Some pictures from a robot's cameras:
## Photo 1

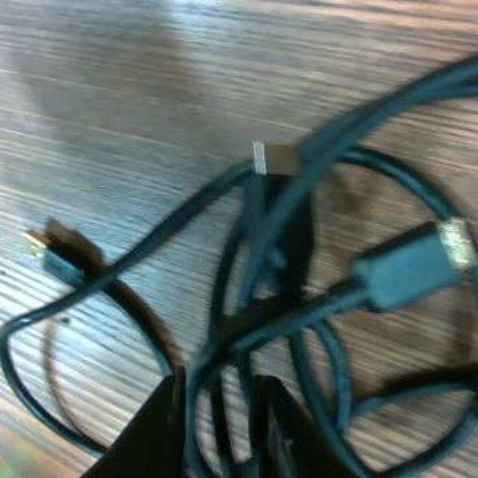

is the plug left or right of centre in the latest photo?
Right.
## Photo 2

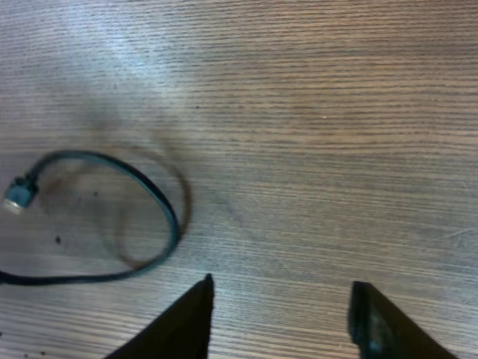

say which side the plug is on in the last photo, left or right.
Left.
